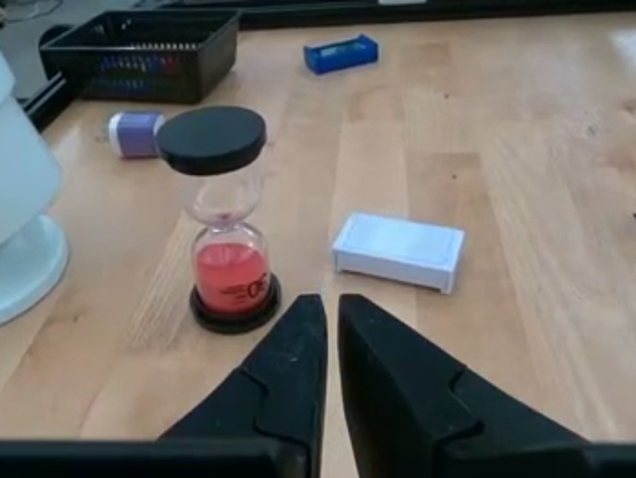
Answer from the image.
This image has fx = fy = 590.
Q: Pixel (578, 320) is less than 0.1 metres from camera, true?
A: Nope
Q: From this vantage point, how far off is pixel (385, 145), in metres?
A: Roughly 0.417 metres
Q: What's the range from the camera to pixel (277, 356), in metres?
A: Roughly 0.079 metres
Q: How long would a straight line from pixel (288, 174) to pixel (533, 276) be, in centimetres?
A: Roughly 16.9 centimetres
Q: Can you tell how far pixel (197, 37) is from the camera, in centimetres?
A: Roughly 56.9 centimetres
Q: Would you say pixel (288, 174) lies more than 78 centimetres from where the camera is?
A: Nope
